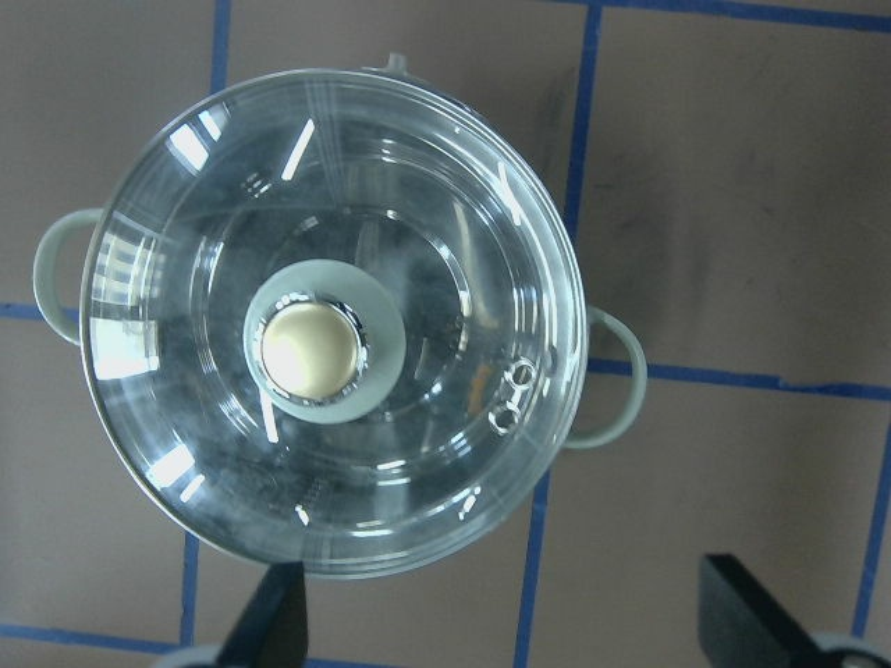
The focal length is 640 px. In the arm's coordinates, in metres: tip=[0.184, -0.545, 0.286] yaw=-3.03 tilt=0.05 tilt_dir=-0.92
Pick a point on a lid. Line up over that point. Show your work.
Lid: at (336, 337)
Where the gripper would land: (482, 430)
Gap right in the picture ≈ -0.057 m
Gap up in the picture ≈ 0.055 m
Picture right, in the arm's axes = (cos(yaw), sin(yaw)) = (cos(-3.03), sin(-3.03)) = (-0.994, -0.111)
Picture up, in the arm's axes = (-sin(yaw), cos(yaw)) = (0.111, -0.994)
Move = gap right * picture right + gap up * picture up = -0.057 * (-0.994, -0.111) + 0.055 * (0.111, -0.994) = (0.063, -0.048) m
New position = tip + move = (0.184, -0.545) + (0.063, -0.048) = (0.247, -0.593) m
Length of the move = sqrt(0.063^2 + (-0.048)^2) = 0.079 m
Lined up before moving (within 0.02 m)? 0.079 >= 0.02, so no
